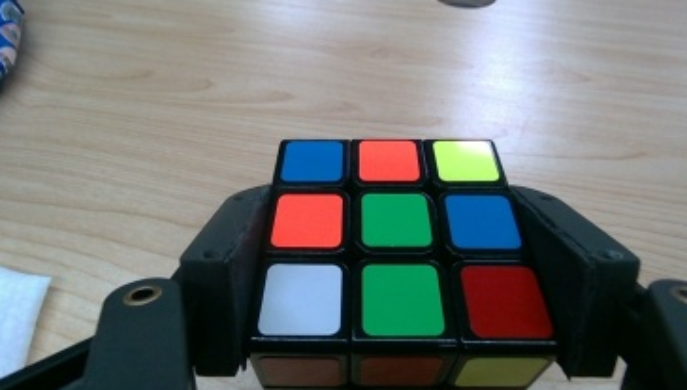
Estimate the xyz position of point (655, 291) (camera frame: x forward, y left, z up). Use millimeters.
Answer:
(59, -46, -14)

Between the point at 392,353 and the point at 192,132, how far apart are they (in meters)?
0.178

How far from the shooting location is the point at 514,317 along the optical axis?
68 mm

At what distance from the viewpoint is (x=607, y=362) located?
6.5 cm

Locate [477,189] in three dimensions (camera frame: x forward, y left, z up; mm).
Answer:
(85, -28, 1)

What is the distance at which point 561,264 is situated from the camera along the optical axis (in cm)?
6.8

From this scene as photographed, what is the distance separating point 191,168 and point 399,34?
16.7 cm

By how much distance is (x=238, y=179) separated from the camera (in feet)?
0.621

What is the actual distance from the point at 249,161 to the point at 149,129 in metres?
0.061

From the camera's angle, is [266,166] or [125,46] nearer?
[266,166]

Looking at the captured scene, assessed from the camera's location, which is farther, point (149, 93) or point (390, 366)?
point (149, 93)

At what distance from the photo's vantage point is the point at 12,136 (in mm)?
213

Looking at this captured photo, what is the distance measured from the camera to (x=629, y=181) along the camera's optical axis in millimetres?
181

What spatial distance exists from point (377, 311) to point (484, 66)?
0.219 m

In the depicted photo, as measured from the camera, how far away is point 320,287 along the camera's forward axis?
73mm

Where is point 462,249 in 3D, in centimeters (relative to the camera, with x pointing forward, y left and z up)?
(7.5, -2.2, -1.0)

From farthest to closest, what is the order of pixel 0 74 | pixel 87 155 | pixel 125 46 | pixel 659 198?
pixel 125 46, pixel 0 74, pixel 87 155, pixel 659 198

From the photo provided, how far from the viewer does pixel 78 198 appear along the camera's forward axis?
0.603 feet

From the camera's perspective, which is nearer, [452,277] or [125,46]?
[452,277]

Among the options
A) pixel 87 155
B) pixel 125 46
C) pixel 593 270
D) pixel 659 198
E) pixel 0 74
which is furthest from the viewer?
pixel 125 46

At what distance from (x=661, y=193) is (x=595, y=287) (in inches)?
6.12

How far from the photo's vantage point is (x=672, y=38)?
0.263 m

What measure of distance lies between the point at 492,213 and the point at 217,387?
0.335 ft
